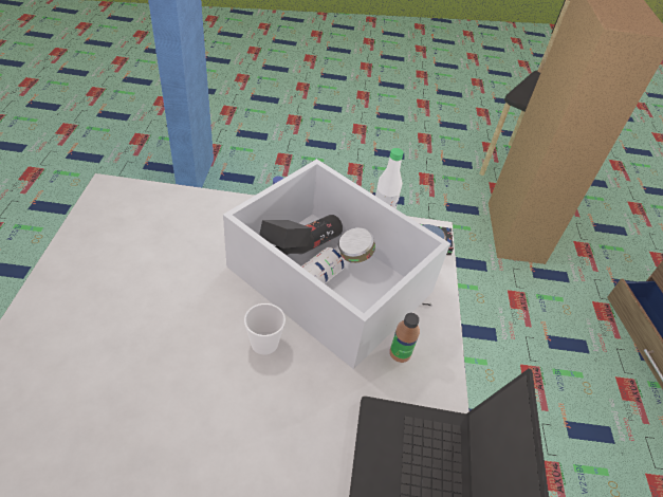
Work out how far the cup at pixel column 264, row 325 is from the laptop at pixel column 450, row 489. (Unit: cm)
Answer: The distance from the cup at pixel column 264, row 325 to the laptop at pixel column 450, row 489 is 48.9 centimeters.
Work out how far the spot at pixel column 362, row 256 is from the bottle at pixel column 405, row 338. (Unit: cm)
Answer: The distance from the spot at pixel column 362, row 256 to the bottle at pixel column 405, row 338 is 23.3 centimeters.
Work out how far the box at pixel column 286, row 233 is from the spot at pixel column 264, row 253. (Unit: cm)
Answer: The distance from the box at pixel column 286, row 233 to the spot at pixel column 264, row 253 is 6.3 centimeters.
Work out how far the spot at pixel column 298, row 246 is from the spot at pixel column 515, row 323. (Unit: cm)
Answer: The distance from the spot at pixel column 298, row 246 to the spot at pixel column 515, row 323 is 133.1 centimeters.
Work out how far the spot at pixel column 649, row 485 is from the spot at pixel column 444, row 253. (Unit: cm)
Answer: The distance from the spot at pixel column 649, row 485 to the spot at pixel column 444, row 253 is 127.5 centimeters.
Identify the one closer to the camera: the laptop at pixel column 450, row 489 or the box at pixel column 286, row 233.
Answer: Comparing the laptop at pixel column 450, row 489 and the box at pixel column 286, row 233, the smaller distance from the camera belongs to the laptop.
